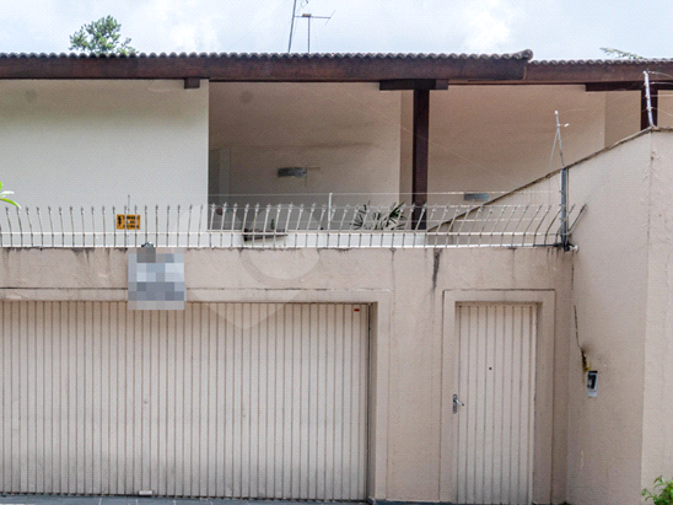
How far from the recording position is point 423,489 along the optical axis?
6218 millimetres

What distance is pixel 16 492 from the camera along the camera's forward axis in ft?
18.7

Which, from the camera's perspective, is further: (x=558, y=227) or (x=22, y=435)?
(x=558, y=227)

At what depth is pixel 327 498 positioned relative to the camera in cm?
622

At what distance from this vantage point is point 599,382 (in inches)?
243

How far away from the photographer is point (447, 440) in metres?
6.26

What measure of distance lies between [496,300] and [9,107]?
6858mm

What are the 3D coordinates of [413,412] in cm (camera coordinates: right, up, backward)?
(74, -162, -620)

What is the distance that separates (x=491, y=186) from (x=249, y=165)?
181 inches

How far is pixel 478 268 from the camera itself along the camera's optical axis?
21.0 feet

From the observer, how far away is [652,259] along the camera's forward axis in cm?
569

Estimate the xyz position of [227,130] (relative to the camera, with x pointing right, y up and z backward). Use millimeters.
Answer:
(-2055, 2260, -11016)

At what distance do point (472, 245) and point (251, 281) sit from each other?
2333 millimetres

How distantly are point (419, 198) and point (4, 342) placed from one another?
5583 mm

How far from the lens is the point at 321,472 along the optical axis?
6232 mm

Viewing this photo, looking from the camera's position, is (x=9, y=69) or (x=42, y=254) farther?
(x=9, y=69)

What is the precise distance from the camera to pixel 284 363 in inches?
246

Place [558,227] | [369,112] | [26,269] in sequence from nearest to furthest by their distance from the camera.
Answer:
[26,269]
[558,227]
[369,112]

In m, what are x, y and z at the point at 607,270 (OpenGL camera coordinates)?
(2.53, -0.18, -6.15)

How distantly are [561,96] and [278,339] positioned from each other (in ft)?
23.4

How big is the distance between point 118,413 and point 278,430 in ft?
5.50

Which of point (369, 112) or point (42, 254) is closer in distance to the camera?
point (42, 254)

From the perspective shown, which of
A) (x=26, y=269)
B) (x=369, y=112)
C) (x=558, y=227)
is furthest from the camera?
(x=369, y=112)
